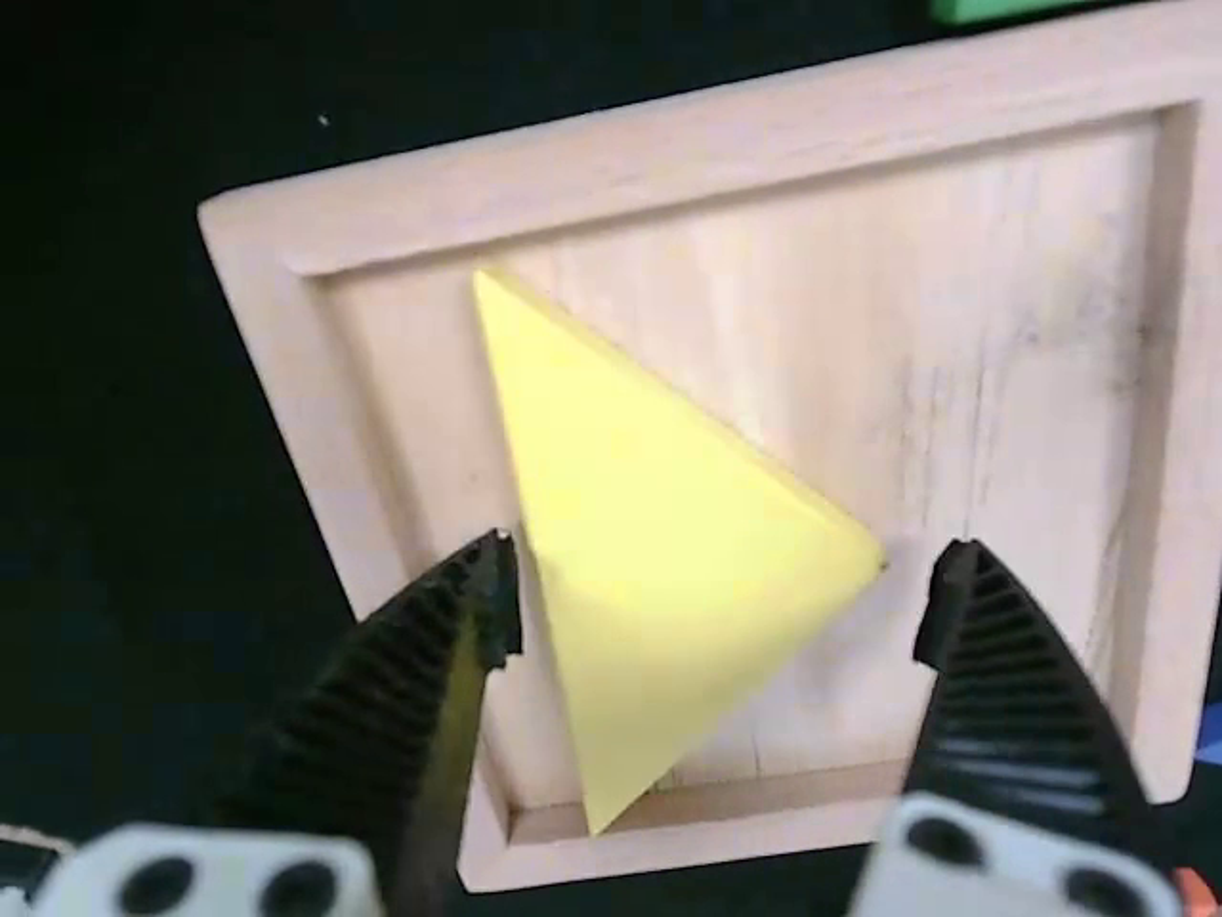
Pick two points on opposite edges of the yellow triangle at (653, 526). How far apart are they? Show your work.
Real size ≈ 4.7 cm
Edges: (529, 554), (816, 491)
Size in the image = √((816 − 529)² + (554 − 491)²) = 294 px
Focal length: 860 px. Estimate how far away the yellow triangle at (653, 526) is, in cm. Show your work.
Depth = focal length × real size ÷ size in the image = 860 × 4.7 ÷ 294 = 13.7 cm
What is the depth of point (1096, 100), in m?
0.112
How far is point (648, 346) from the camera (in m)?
0.129
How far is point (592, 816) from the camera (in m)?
0.166
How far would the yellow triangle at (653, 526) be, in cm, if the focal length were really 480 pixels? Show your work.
Depth = focal length × real size ÷ size in the image = 480 × 4.7 ÷ 294 = 7.7 cm
